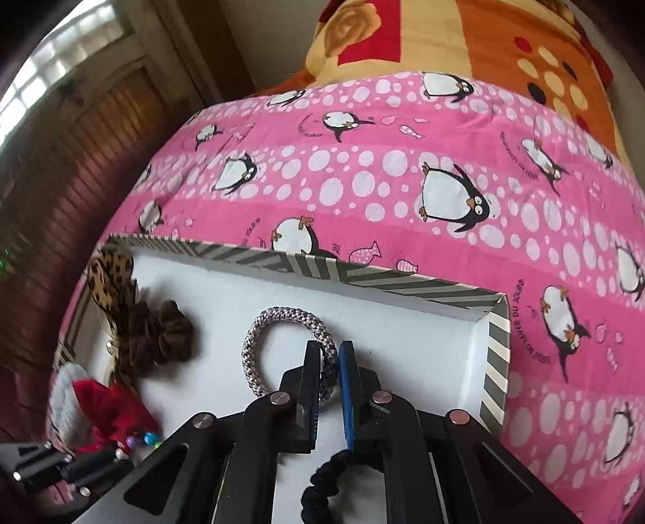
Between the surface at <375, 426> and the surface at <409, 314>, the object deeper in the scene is the surface at <409, 314>.
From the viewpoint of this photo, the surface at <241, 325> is 14.3 cm away.
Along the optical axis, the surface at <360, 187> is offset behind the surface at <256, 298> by 2.5 cm.
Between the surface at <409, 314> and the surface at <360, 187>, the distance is 9.7 cm.
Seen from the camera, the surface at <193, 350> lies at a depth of 14.2 cm.
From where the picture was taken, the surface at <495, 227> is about 13.9 cm away.
